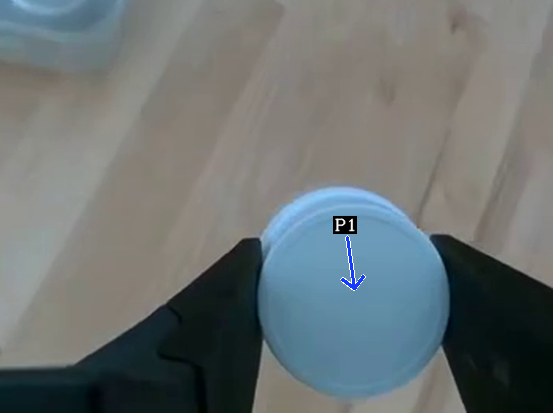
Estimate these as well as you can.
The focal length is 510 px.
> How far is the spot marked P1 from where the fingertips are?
20 mm
